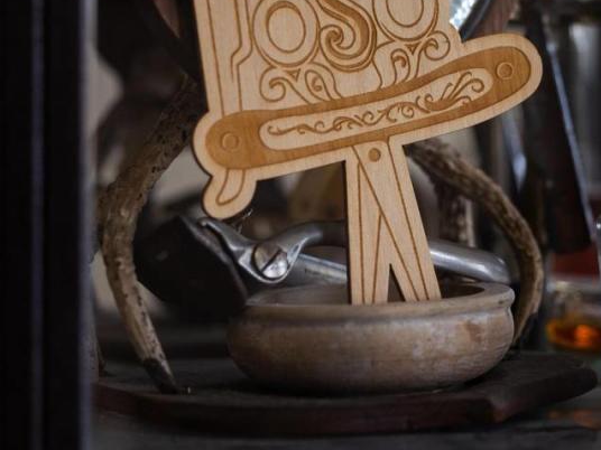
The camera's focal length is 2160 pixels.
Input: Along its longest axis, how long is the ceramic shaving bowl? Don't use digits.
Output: Ten centimetres.
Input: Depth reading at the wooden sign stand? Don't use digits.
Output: Eighty centimetres.
